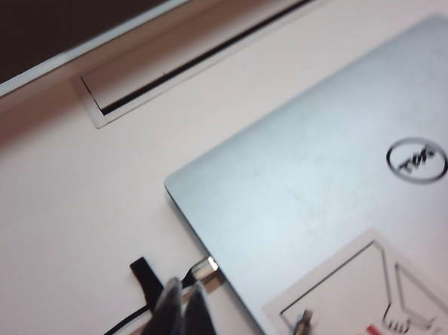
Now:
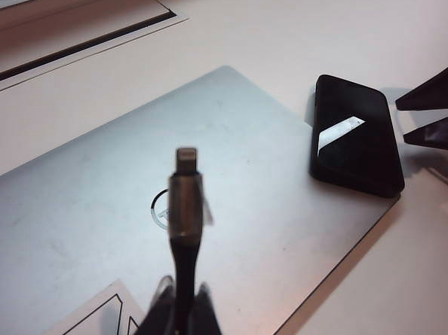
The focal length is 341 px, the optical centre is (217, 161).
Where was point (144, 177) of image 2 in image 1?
[369, 130]
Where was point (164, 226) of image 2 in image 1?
[408, 177]
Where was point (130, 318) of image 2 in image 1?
[397, 264]
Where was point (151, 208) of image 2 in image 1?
[387, 160]
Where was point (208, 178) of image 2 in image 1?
[445, 128]
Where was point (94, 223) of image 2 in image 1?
[329, 175]
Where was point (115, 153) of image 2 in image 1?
[331, 110]
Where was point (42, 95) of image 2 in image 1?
[240, 70]
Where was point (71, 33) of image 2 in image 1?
[252, 13]
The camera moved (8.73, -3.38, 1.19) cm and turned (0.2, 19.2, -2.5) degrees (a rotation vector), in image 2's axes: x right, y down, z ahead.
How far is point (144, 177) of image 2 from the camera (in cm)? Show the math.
In image 1: (369, 130)
Lens distortion: small
Corrected for the turn = (369, 130) rotated by (-0.2, -19.2, 2.5) degrees = (247, 137)
Shift in x = 247 - 144 = 103 px
Pixels from centre = 247 - 217 = 30 px
Depth = (focal length * move right - pixels from centre * move ahead) / shift = (341 * 8.73 - 30 * 1.19) / 103 = (2976.93 - 35.7) / 103 = 2941.23 / 103 = 28.6 cm
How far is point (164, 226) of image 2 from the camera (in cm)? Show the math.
In image 1: (408, 177)
Lens distortion: small
Corrected for the turn = (408, 177) rotated by (-0.2, -19.2, 2.5) degrees = (277, 181)
Shift in x = 277 - 164 = 113 px
Pixels from centre = 277 - 217 = 60 px
Depth = (focal length * move right - pixels from centre * move ahead) / shift = (341 * 8.73 - 60 * 1.19) / 113 = (2976.93 - 71.4) / 113 = 2905.53 / 113 = 25.7 cm
